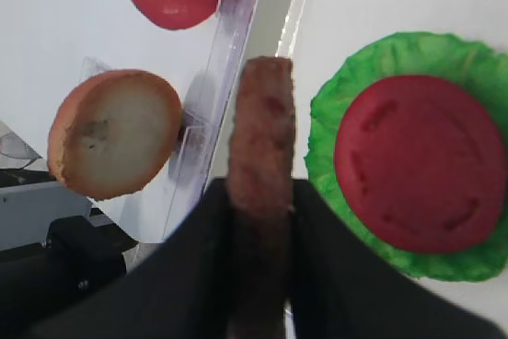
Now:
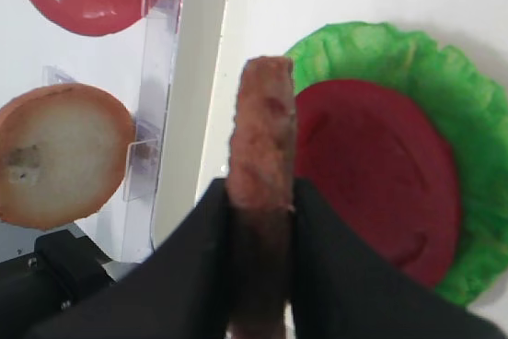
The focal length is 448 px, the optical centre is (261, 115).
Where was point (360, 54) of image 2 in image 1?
[424, 57]
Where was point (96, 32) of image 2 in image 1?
[170, 26]
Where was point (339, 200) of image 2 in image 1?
[400, 173]
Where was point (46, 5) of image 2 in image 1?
out of view
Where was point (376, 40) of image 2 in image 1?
[440, 47]
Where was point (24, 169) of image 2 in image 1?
[94, 141]
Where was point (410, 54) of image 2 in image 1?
[470, 59]
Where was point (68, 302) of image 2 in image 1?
[86, 282]
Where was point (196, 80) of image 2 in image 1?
hidden
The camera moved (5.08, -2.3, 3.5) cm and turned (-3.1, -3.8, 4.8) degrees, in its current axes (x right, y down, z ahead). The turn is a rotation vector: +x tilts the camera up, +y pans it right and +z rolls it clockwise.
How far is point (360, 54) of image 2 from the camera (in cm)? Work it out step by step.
In image 1: (424, 57)
Lens distortion: small
Without the rotation = (424, 57) rotated by (3.1, 3.8, -4.8) degrees = (454, 15)
Shift in x = 454 - 360 = 94 px
Pixels from centre = 454 - 261 = 193 px
Depth = (focal length * move right - pixels from centre * move ahead) / shift = (448 * 5.08 - 193 * 3.5) / 94 = (2275.84 - 675.5) / 94 = 1600.34 / 94 = 17.0 cm
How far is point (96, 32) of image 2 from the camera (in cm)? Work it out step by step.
In image 1: (170, 26)
Lens distortion: small
Without the rotation = (170, 26) rotated by (3.1, 3.8, -4.8) degrees = (192, 8)
Shift in x = 192 - 96 = 96 px
Pixels from centre = 192 - 261 = -69 px
Depth = (focal length * move right - pixels from centre * move ahead) / shift = (448 * 5.08 - (-69) * 3.5) / 96 = (2275.84 - (-241.5)) / 96 = 2517.34 / 96 = 26.2 cm
